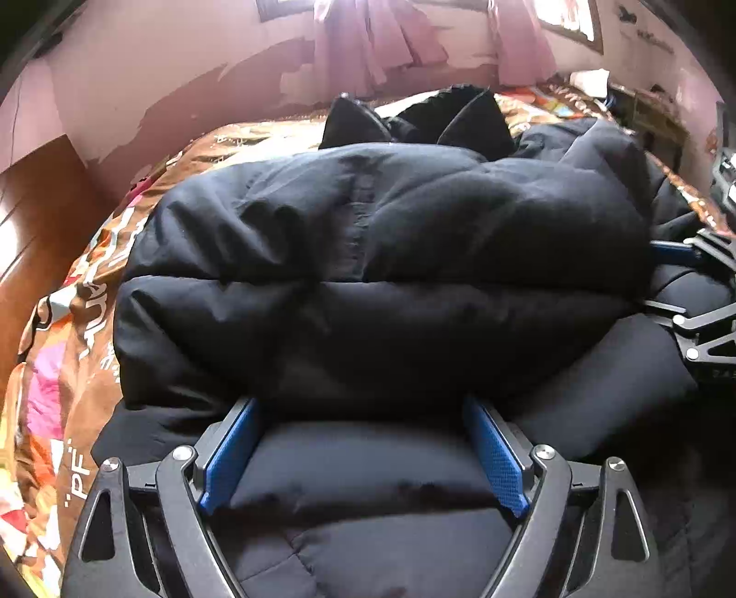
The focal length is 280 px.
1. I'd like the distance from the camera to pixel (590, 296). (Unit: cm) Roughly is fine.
8
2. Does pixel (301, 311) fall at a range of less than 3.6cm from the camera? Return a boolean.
False
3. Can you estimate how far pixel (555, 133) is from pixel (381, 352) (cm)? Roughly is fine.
35
